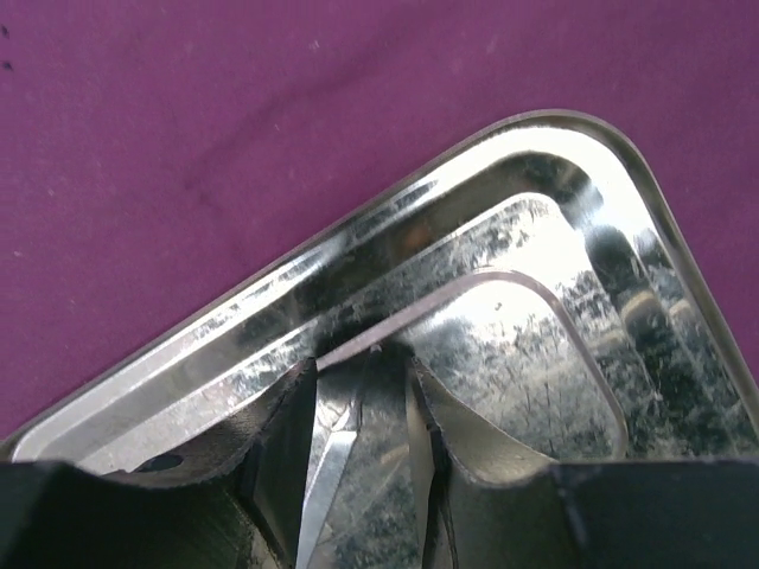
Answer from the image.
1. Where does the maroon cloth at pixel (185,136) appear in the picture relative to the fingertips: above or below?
above
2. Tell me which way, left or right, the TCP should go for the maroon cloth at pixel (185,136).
left
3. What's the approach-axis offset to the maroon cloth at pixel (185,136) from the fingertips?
about 44 mm
